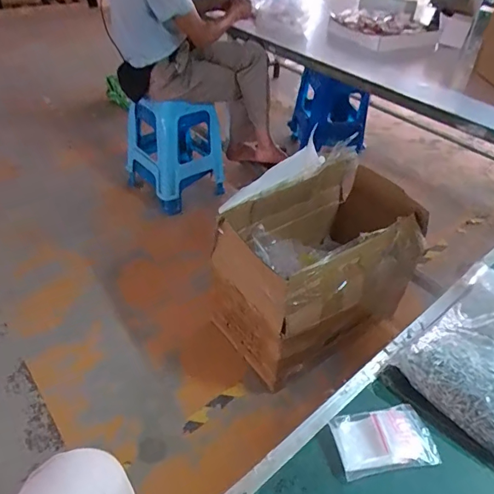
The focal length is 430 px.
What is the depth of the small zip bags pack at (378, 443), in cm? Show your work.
Edge pixels: (337, 449), (429, 431)
True size ≈ 11.4 cm
Apparent size = sqrt((429 - 337)^2 + (449 - 431)^2) = 94 px
Distance from the camera = focal length * true size / apparent size = 430 * 11.4 / 94 = 52.1 cm
